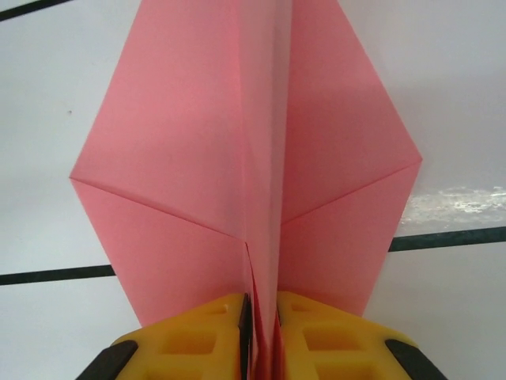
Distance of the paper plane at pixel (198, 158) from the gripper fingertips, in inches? approx. 2.0 inches
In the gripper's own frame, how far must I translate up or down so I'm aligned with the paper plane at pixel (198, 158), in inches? 1.5 inches up
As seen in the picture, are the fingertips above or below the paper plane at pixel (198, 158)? below
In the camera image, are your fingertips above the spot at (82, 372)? yes
